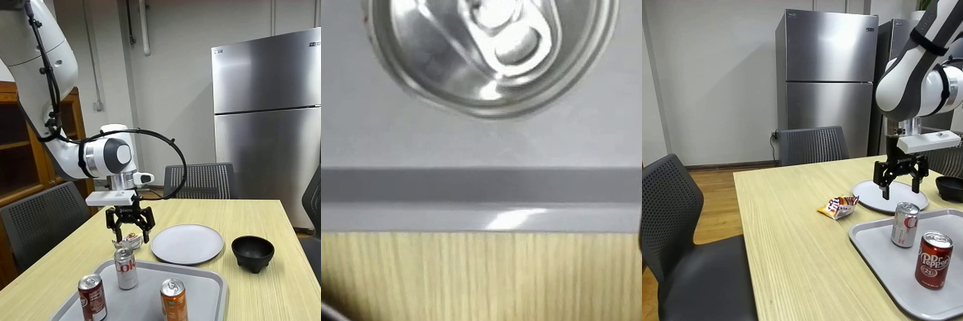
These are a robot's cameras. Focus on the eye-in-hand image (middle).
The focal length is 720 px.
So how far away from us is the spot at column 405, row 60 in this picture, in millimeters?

163 mm

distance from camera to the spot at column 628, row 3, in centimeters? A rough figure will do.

27 cm

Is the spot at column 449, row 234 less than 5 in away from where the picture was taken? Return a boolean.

false

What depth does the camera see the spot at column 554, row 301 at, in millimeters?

311 mm

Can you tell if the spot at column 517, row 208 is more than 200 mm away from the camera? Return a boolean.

true

